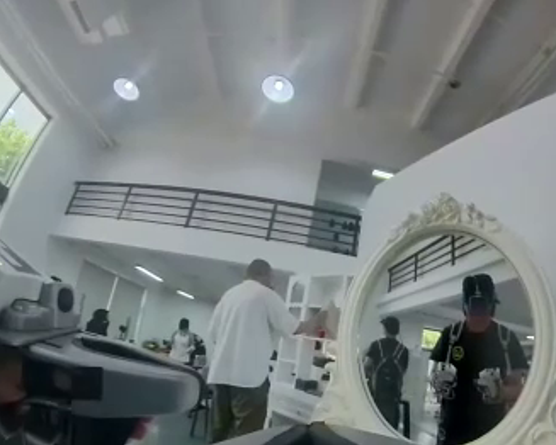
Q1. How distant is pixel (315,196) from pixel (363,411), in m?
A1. 3.89 m

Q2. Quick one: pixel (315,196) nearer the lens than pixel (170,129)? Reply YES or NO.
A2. YES

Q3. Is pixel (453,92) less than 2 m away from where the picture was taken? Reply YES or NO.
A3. NO

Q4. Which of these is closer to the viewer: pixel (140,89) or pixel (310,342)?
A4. Pixel (310,342)

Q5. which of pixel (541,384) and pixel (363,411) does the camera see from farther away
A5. Pixel (363,411)

